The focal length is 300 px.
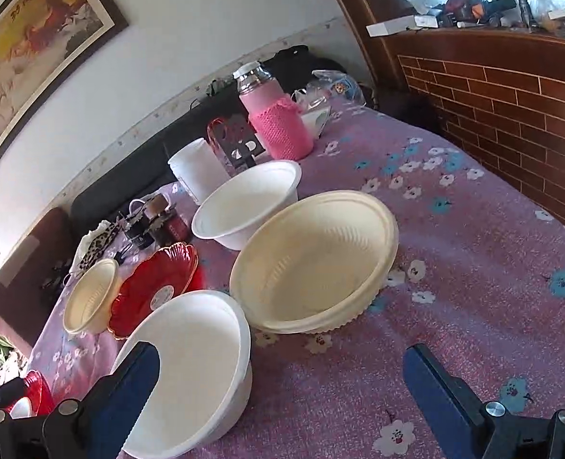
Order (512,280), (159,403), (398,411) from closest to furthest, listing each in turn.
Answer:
(398,411) < (512,280) < (159,403)

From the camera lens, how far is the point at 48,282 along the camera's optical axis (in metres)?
1.237

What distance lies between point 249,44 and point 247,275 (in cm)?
171.5

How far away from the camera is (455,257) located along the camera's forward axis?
212 millimetres

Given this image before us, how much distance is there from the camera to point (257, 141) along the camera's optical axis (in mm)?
468

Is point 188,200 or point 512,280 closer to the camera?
point 512,280

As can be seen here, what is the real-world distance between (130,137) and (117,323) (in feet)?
5.390

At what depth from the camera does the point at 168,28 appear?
1354 mm

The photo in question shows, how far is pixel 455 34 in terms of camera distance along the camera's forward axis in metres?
0.649

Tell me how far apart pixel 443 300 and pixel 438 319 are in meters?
0.017

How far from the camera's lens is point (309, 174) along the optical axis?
0.434 metres

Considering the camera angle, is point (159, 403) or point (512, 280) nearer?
point (512, 280)

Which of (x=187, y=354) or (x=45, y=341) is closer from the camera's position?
(x=187, y=354)

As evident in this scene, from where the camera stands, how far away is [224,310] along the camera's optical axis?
22.3cm

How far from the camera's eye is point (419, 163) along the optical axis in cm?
31.8

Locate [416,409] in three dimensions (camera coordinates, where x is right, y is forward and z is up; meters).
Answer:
(0.083, 0.142, -0.108)

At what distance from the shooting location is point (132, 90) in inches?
58.88

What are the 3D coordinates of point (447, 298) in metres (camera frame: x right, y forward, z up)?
(0.123, 0.190, -0.049)

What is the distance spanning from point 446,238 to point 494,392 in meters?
0.142

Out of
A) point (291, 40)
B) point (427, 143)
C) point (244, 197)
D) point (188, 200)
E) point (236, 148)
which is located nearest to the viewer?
point (427, 143)

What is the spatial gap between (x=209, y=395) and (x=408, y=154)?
34.7cm

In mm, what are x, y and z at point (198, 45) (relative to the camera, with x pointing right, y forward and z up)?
(-491, 1458, 1105)

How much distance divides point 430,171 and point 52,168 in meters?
2.215
